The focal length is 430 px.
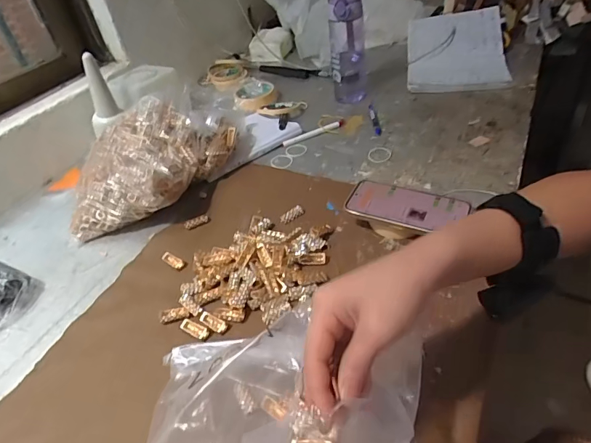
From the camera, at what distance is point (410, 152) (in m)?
0.723

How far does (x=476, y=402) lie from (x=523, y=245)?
0.506ft

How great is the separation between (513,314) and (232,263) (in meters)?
0.329

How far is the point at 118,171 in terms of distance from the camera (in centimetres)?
62.7

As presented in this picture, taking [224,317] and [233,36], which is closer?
[224,317]

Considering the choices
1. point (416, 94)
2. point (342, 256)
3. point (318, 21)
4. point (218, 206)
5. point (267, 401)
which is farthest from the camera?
point (318, 21)

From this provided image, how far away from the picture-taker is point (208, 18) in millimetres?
1090

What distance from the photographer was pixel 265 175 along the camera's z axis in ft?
2.430

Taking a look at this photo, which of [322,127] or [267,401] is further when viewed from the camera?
[322,127]

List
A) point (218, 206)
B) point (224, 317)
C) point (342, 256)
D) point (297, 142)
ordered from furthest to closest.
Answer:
point (297, 142) > point (218, 206) > point (342, 256) > point (224, 317)

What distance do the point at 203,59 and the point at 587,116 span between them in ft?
4.023

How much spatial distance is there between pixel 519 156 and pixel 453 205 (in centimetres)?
20.1

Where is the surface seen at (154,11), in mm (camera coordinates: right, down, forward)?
(-346, -516, 1051)

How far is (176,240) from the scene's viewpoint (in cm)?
62.9

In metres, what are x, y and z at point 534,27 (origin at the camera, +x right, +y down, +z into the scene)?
(0.567, -0.461, 0.999)

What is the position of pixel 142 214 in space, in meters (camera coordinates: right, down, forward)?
(-0.232, -0.010, 0.650)

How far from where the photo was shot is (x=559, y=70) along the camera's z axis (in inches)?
46.85

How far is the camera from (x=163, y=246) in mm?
620

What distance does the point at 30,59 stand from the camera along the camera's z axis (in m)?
0.920

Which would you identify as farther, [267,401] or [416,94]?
[416,94]

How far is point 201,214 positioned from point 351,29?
2.173ft

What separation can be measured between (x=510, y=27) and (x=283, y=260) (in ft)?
2.951

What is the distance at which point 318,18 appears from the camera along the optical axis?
1.139 metres
